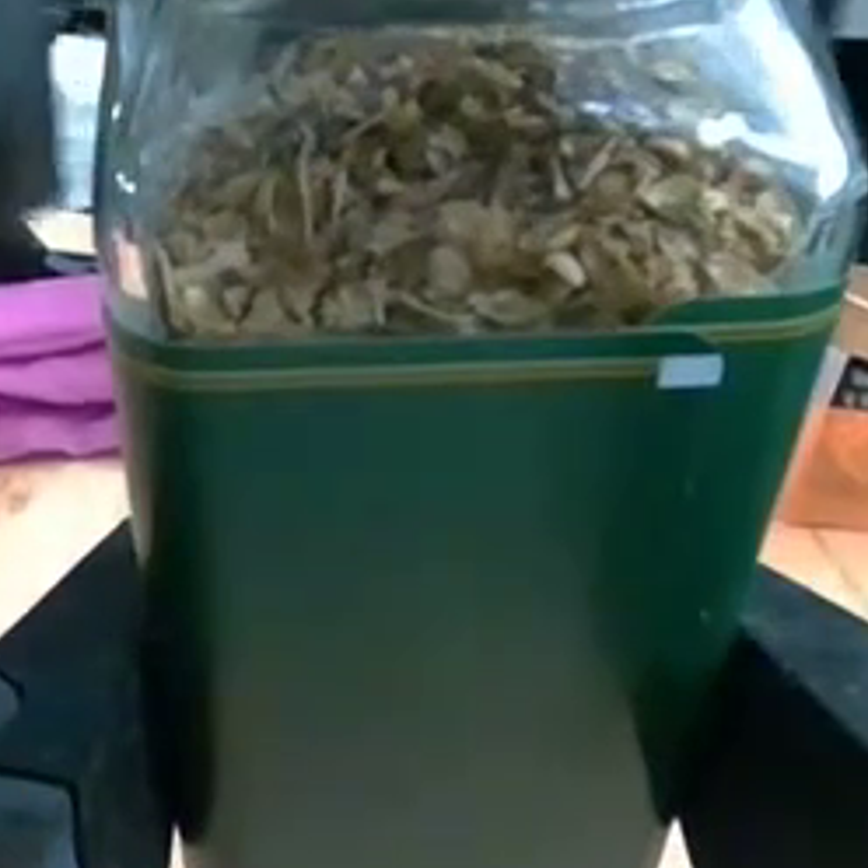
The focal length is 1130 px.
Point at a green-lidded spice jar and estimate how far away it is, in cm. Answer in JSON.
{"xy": [484, 180], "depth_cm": 6.2}
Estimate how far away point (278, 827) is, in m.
0.086
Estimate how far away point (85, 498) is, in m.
0.481
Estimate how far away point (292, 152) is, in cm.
6.2
